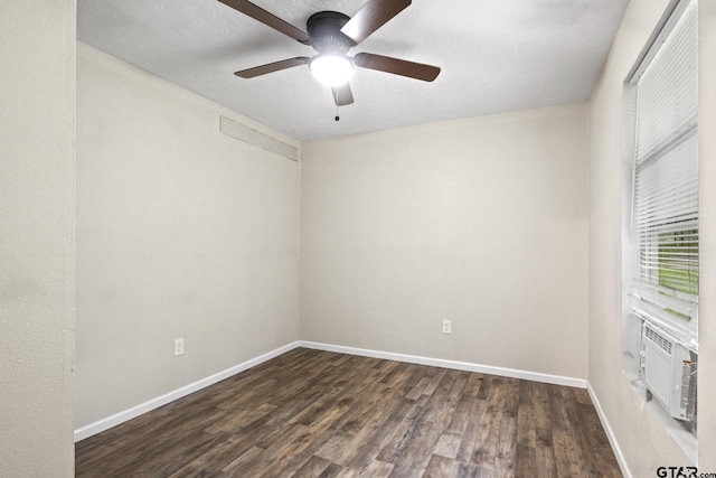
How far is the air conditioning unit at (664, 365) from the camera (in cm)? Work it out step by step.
Endpoints: (644, 321), (689, 422)
True span ≈ 42.0 cm
Span in pixels = sqrt((689 - 644)^2 + (422 - 321)^2) = 111 px
Focal length ≈ 380 px
Distance = focal length * true span / span in pixels = 380 * 42.0 / 111 = 143.8 cm
